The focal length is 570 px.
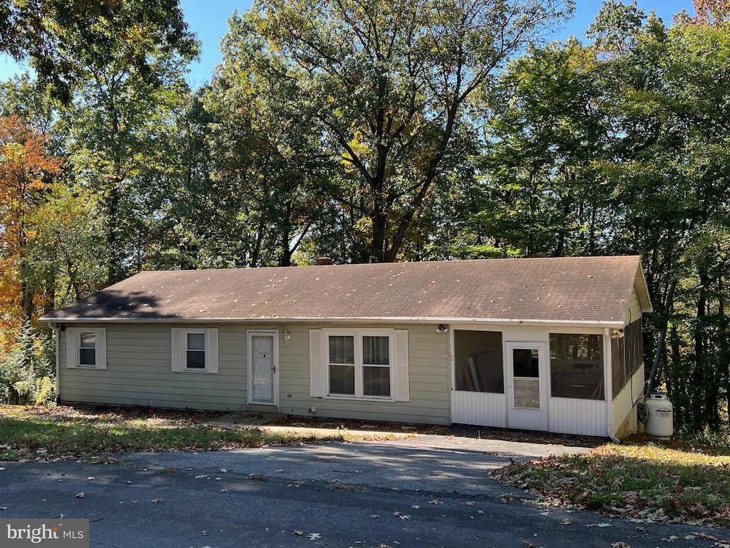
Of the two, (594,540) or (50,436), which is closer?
(594,540)

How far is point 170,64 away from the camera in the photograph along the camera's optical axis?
30016mm

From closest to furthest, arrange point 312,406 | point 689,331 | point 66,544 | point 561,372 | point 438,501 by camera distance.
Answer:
1. point 66,544
2. point 438,501
3. point 561,372
4. point 312,406
5. point 689,331

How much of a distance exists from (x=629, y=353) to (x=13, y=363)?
18.4 metres

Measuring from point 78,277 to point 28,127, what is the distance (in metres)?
9.29

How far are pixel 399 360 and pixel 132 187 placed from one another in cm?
2103

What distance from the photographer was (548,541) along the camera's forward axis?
4.80 metres

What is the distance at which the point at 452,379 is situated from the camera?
1298 centimetres

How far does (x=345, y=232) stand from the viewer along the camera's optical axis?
27703mm

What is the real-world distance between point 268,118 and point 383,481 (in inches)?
807

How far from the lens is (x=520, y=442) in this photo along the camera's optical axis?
11.5m

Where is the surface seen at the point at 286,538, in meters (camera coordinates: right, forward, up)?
(-0.67, 4.88, -2.24)

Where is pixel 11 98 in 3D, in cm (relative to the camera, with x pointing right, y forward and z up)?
(-1937, 3145, 958)

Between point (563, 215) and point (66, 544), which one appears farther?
point (563, 215)

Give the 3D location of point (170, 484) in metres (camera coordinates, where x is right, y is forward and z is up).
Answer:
(-2.25, 6.64, -2.44)

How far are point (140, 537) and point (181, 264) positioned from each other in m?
24.9

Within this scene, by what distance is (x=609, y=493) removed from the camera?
5953mm

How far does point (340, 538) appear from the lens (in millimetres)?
4902

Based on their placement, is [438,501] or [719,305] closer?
[438,501]

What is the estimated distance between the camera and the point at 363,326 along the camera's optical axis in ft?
45.5

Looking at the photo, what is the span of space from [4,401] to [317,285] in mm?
10906

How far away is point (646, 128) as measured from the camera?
22281mm

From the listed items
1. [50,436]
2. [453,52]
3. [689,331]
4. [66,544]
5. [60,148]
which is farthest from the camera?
[60,148]
